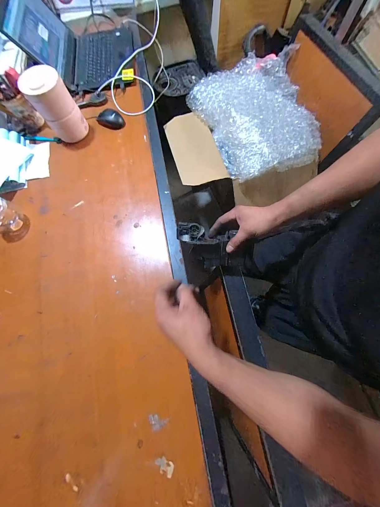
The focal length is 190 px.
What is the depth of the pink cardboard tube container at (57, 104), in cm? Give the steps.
Edge pixels: (28, 68), (84, 138)
True size ≈ 29.8 cm
Size in pixels = √((84 − 28)² + (138 − 68)²) = 90 px
Depth = focal length × true size ÷ size in pixels = 190 × 29.8 ÷ 90 = 62.9 cm
